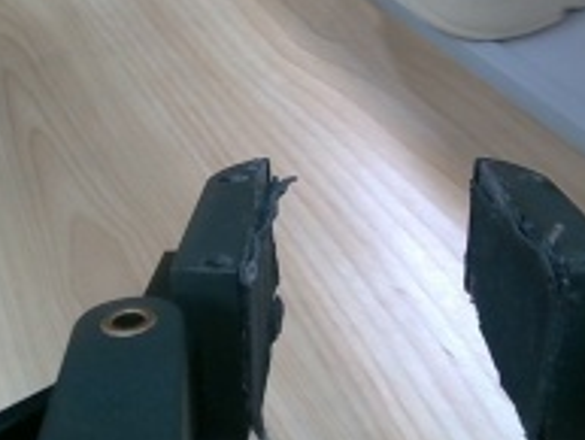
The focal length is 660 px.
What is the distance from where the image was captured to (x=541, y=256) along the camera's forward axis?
0.252ft

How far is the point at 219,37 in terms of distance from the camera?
300mm

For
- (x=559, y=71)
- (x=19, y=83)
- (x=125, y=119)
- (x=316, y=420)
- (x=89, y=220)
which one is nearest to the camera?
(x=316, y=420)

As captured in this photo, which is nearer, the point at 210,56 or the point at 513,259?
the point at 513,259

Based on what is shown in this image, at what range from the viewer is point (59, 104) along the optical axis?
0.989ft

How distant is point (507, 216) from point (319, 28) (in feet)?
0.72

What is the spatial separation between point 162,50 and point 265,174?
221 millimetres

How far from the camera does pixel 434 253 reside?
21.8cm

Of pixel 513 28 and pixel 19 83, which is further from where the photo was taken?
pixel 19 83

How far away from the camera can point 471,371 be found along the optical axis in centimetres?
19.6

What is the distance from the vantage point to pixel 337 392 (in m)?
0.20

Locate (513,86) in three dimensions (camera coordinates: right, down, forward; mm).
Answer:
(82, -49, 238)

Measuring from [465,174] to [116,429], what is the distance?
0.19 meters

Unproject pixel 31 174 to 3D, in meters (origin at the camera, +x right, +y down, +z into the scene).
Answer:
(-0.110, -0.020, 0.282)

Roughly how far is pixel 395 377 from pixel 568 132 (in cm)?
10.5

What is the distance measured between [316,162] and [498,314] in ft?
0.54

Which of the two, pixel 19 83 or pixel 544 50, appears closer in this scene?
pixel 544 50

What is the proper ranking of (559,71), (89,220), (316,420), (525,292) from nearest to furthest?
1. (525,292)
2. (316,420)
3. (559,71)
4. (89,220)

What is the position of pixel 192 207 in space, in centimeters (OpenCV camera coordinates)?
(-3.8, -0.5, 25.2)

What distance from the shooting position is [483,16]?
23.4cm

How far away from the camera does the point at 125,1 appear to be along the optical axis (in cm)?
33.2

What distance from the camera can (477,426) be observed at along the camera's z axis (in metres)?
0.19

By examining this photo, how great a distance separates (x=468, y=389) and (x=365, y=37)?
0.508 feet
